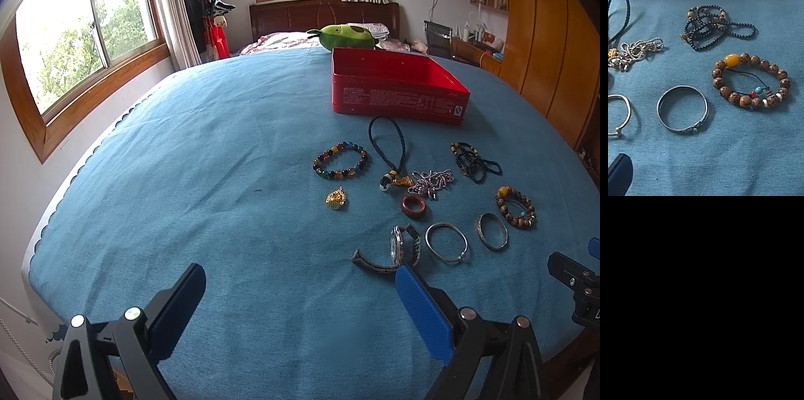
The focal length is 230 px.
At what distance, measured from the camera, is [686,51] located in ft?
0.848

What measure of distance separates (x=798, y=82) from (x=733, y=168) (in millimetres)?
117

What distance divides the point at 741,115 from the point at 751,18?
0.147m

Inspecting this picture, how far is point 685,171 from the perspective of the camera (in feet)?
0.612

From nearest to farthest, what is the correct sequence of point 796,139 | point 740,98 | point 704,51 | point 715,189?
point 715,189 < point 796,139 < point 740,98 < point 704,51

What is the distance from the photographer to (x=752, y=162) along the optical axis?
18.9 cm

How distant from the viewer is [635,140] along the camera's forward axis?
203 millimetres

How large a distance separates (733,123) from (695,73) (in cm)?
6.9

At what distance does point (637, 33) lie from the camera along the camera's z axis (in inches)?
11.03

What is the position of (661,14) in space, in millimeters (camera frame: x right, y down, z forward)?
(-63, -116, 298)

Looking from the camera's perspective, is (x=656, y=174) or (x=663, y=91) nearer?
(x=656, y=174)

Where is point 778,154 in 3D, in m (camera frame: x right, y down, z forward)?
(0.064, 0.051, 0.191)

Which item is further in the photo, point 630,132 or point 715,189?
point 630,132

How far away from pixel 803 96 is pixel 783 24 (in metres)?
0.114

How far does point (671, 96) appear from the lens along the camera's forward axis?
0.748 ft

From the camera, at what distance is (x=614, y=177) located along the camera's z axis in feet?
0.299

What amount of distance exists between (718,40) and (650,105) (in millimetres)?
114

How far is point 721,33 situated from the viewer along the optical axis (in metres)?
0.272

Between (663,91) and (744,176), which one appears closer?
(744,176)

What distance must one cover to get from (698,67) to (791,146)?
0.127 m

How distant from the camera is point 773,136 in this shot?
201mm

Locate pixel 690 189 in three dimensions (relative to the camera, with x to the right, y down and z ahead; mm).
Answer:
(-14, 77, 177)

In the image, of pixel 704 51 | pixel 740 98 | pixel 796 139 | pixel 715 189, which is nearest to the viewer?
pixel 715 189
